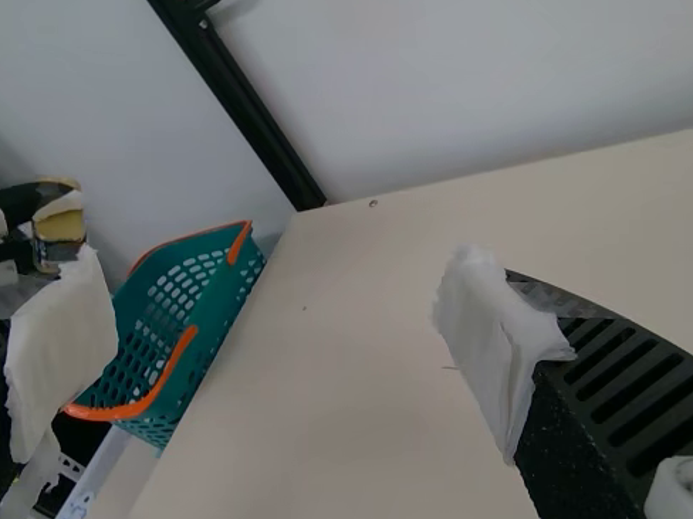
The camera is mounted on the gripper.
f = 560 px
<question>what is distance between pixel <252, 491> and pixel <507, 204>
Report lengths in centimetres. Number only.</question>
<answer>45.8</answer>
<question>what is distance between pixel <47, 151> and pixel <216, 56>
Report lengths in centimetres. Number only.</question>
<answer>59.7</answer>
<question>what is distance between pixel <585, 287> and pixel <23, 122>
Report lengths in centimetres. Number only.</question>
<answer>112.7</answer>
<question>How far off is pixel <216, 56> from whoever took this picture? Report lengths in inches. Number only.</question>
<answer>32.2</answer>
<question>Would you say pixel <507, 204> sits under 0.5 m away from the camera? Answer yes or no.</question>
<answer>no</answer>
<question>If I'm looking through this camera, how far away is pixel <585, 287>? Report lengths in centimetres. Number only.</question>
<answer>56.6</answer>
